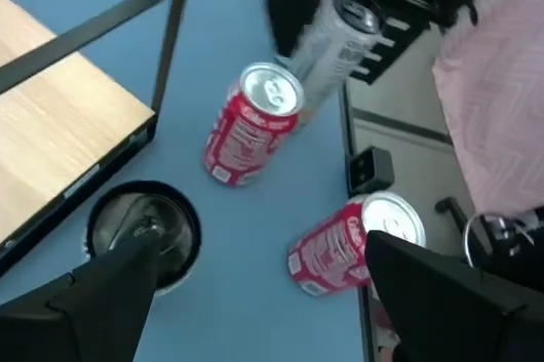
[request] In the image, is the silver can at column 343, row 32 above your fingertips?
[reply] yes
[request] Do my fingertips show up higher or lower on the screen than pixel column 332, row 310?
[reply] higher
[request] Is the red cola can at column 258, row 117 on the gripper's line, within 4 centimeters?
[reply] yes
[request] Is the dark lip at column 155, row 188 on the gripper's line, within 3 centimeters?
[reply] no
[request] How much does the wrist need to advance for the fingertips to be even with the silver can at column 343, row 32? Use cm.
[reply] 22.1
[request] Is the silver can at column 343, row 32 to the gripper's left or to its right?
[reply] right
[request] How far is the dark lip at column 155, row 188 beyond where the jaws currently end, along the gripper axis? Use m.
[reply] 0.058
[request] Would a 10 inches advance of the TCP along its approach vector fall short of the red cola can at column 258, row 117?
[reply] no
